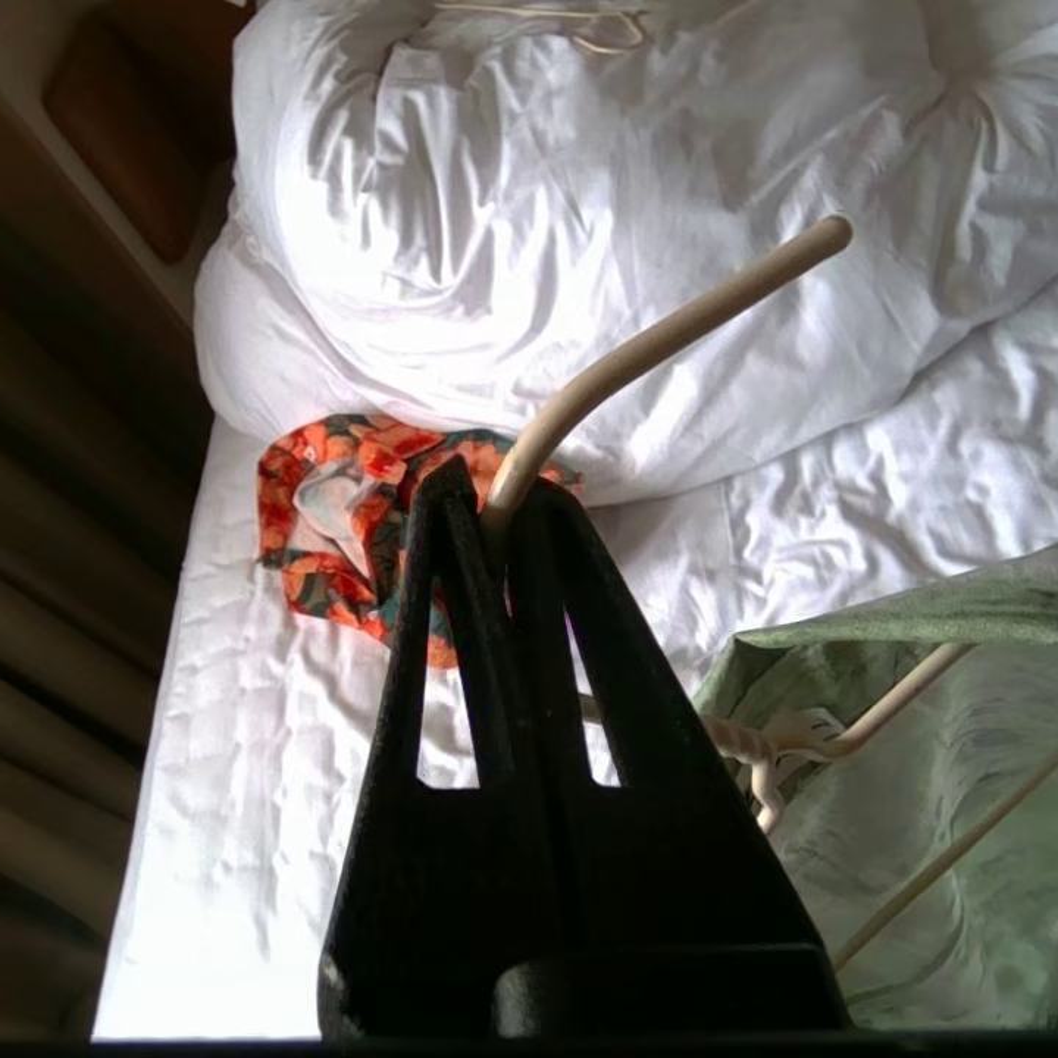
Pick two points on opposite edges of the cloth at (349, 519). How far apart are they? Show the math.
True size: about 24.1 cm
Endpoints: (299, 612), (402, 423)
Size in pixels = sqrt((402 - 299)^2 + (612 - 423)^2) = 215 px
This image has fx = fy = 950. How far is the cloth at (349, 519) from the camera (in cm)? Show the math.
Depth = focal length * true size / size in pixels = 950 * 24.1 / 215 = 106.5 cm
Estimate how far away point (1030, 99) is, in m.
0.822
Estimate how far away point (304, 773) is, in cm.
94.7
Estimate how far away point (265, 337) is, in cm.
114.9
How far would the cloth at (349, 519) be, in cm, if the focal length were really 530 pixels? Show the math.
Depth = focal length * true size / size in pixels = 530 * 24.1 / 215 = 59.4 cm
